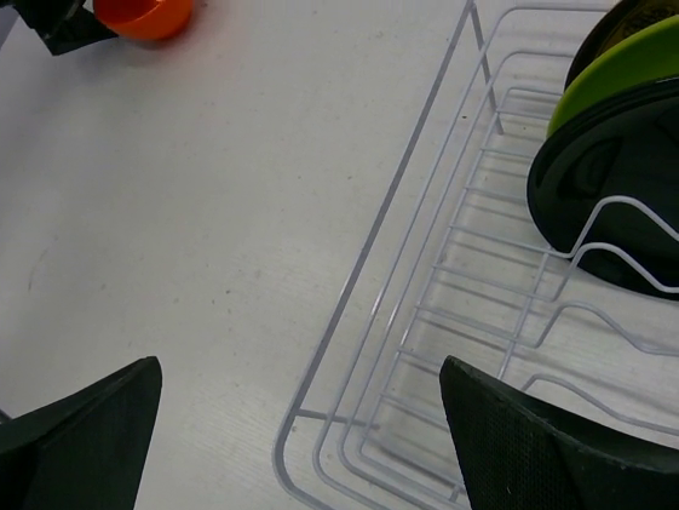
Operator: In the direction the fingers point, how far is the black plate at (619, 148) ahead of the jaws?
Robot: 10.6 cm
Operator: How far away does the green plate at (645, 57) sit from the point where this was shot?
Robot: 20.3 cm
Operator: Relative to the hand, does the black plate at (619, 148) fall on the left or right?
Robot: right
